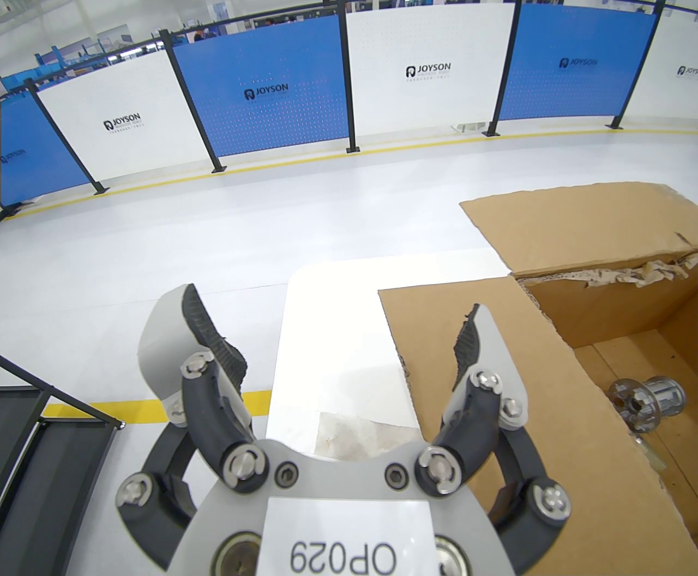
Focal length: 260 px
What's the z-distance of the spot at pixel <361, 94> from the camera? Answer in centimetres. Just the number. 231.6
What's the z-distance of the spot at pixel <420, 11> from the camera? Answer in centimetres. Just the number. 191.7
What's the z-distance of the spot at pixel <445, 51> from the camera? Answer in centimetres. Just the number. 211.0
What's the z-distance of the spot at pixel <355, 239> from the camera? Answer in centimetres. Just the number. 163.0
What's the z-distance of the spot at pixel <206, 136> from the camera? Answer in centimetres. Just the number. 247.6
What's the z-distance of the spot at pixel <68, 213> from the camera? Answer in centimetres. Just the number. 237.3
